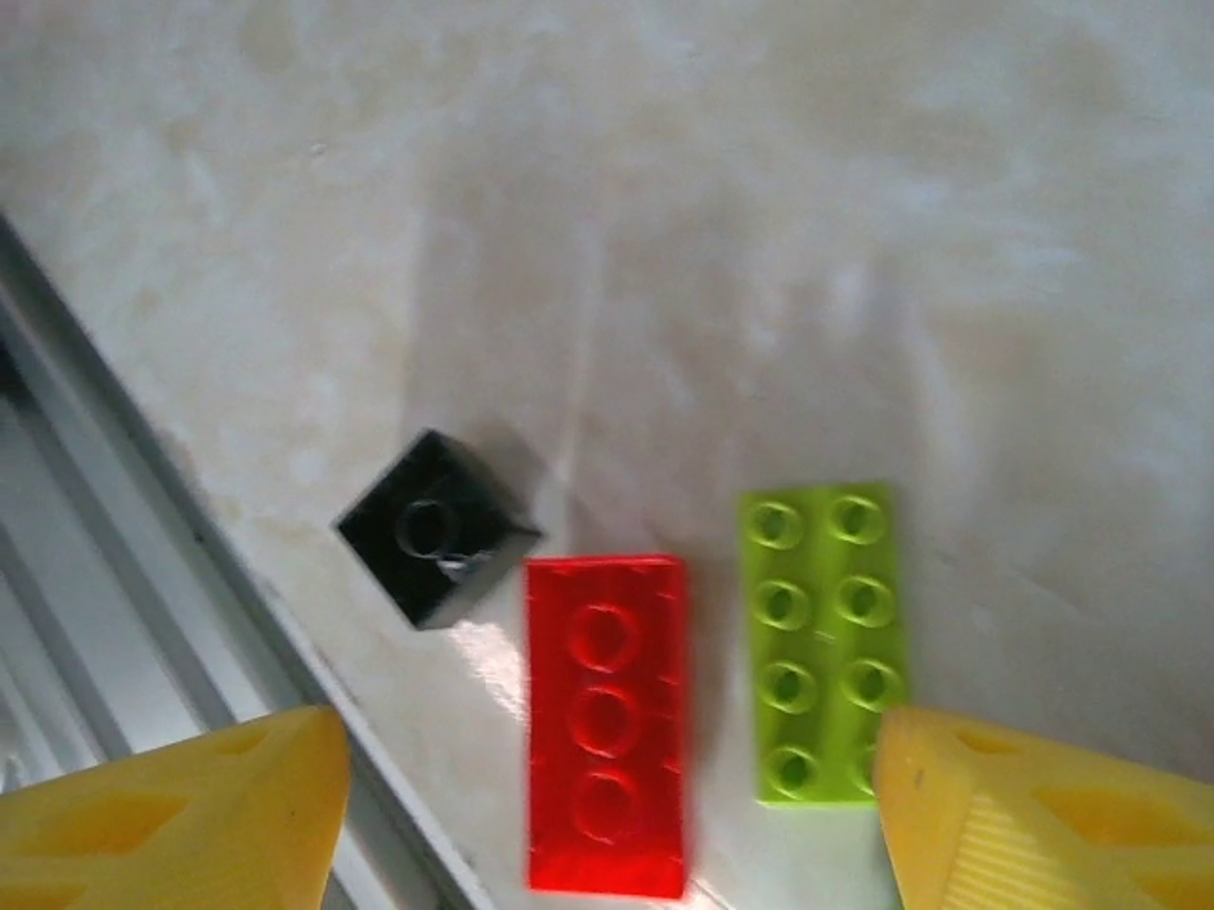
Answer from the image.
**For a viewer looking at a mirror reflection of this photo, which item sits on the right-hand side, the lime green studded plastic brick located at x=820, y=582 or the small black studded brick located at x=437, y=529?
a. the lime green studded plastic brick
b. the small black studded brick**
b. the small black studded brick

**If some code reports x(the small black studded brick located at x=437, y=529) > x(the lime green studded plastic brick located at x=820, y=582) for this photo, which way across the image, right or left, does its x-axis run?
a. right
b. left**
b. left

